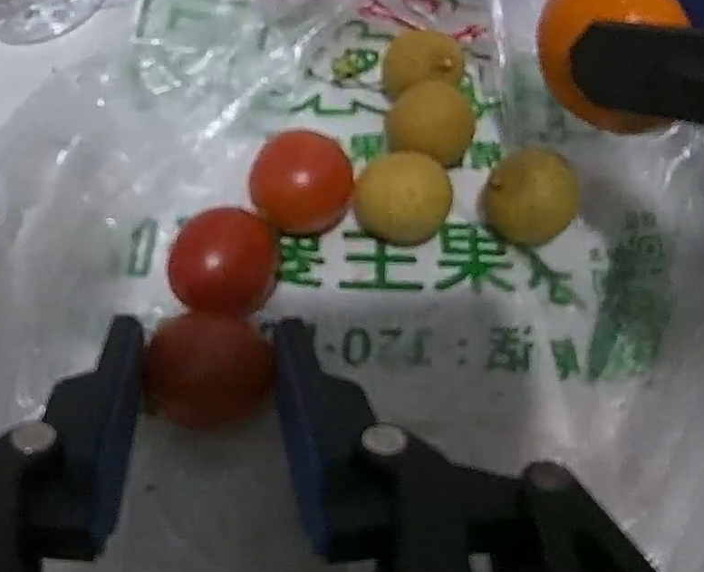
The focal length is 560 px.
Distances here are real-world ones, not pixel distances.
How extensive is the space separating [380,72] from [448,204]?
2.18 inches

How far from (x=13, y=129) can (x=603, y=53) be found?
0.458 feet

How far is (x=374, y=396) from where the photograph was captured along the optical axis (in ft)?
0.43

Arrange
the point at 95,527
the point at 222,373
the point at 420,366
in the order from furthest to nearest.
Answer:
the point at 420,366 → the point at 222,373 → the point at 95,527

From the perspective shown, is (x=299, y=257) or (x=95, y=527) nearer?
(x=95, y=527)

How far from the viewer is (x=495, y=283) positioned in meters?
0.15

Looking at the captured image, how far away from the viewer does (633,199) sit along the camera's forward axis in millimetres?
161

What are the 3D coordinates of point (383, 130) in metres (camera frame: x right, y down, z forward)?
(0.011, -0.048, 0.170)

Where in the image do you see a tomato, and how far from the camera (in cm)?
[207,371], 10.9 cm

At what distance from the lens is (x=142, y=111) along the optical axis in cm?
15.4

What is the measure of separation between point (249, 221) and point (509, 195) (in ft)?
0.22

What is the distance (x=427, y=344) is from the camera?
13.9cm

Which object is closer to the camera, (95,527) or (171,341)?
(95,527)

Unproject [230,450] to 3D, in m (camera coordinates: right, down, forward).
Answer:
(-0.026, 0.039, 0.124)

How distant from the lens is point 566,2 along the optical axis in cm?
11.1

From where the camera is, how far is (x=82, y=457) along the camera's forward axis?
0.243 feet

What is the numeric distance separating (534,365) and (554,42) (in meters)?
0.08

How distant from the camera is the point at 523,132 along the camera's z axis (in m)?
0.17
